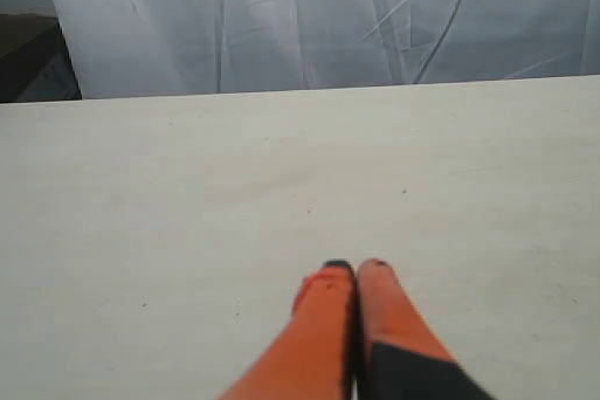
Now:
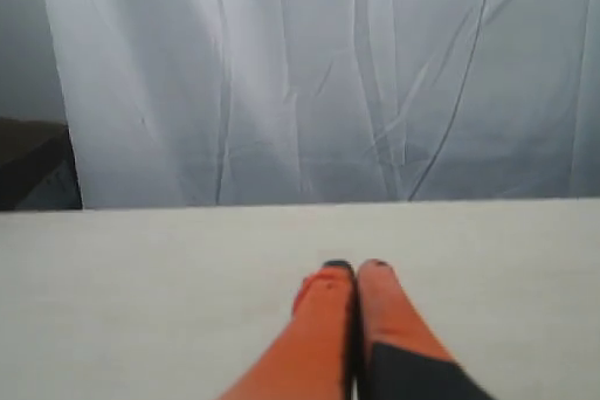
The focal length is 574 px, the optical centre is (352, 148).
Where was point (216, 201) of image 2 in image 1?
[217, 89]
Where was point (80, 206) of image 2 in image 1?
[78, 97]
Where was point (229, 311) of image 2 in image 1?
[235, 194]
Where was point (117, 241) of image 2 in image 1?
[118, 130]
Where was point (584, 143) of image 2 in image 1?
[598, 20]
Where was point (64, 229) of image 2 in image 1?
[64, 120]
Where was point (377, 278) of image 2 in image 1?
on the gripper
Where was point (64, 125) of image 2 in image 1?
[55, 18]
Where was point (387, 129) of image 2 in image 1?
[391, 11]
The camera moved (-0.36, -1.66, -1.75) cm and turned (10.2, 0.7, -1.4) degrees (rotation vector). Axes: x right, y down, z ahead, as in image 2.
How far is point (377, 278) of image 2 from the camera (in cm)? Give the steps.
Same point in image 1: it moves with the camera, so can't triangulate
Depth ≈ 10.7 cm
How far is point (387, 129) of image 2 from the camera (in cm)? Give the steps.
Same point in image 1: (391, 11)
Lens distortion: small
Without the rotation = (391, 11) rotated by (-10.2, -0.7, 1.4) degrees = (385, 117)
Disparity in y = 117 − 129 = -12 px
Pixels from centre = 117 − 148 = -31 px
Depth = (focal length × move down − pixels from centre × move ahead) / disparity = (574 × (-1.66) − (-31) × (-1.75)) / (-12) = (-952.84 − 54.25) / (-12) = -1007.09 / (-12) = 83.9 cm
